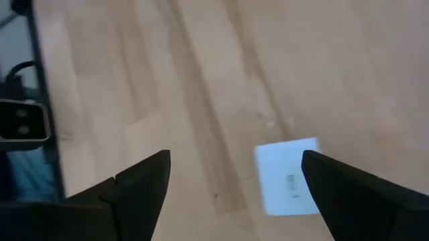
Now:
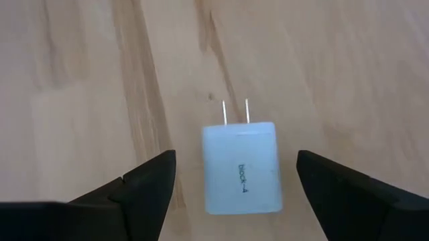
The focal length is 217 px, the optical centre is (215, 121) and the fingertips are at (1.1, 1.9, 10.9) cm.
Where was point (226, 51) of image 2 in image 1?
[268, 73]
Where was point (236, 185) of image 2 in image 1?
[288, 191]
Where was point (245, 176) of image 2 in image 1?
[295, 184]
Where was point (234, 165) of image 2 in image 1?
[283, 175]
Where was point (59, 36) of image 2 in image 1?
[135, 79]
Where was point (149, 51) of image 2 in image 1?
[204, 83]
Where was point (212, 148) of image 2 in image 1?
[263, 162]
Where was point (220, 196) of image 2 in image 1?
[276, 201]
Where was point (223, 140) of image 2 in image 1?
[273, 157]
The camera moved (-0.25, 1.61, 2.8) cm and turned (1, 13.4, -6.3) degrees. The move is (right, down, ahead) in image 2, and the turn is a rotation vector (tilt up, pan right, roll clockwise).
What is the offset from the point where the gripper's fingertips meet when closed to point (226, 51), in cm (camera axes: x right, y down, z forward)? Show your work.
In image 1: (268, 73)
Lens distortion: small
Corrected for the turn = (268, 73) rotated by (-1, -13.4, 6.3) degrees = (221, 82)
Parallax in y = 82 − 51 = 31 px
Pixels from centre = 82 − 121 = -39 px
Depth = (focal length × move down − pixels from centre × move ahead) / parallax = (217 × 1.61 − (-39) × 2.8) / 31 = (349.37 − (-109.2)) / 31 = 458.57 / 31 = 14.8 cm
Right of the camera = (x − centre x) × depth / focal length = (226 − 215) × 14.8 / 217 = 0.8 cm
Down from the camera = (y − centre y) × depth / focal length = (51 − 121) × 14.8 / 217 = -4.8 cm
Offset = (right, down, depth) − fingertips = (0.8, -4.8, 14.8) − (1.1, 1.9, 10.9) = (-0.3, -6.7, 3.9) cm
Would closing now pinch that exact spot? no
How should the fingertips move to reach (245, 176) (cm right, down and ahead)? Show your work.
In image 1: (295, 184)
Lens distortion: small
Corrected for the turn = (295, 184) rotated by (-1, -13.4, 6.3) degrees = (234, 190)
Parallax in y = 190 − 176 = 14 px
Pixels from centre = 190 − 121 = 69 px
Depth = (focal length × move down − pixels from centre × move ahead) / parallax = (217 × 1.61 − 69 × 2.8) / 14 = (349.37 − 193.2) / 14 = 156.17 / 14 = 11.2 cm
Right of the camera = (x − centre x) × depth / focal length = (245 − 215) × 11.2 / 217 = 1.5 cm
Down from the camera = (y − centre y) × depth / focal length = (176 − 121) × 11.2 / 217 = 2.8 cm
Offset = (right, down, depth) − fingertips = (1.5, 2.8, 11.2) − (1.1, 1.9, 10.9) = (0.4, 0.9, 0.3) cm
Would closing now pinch that exact spot? yes
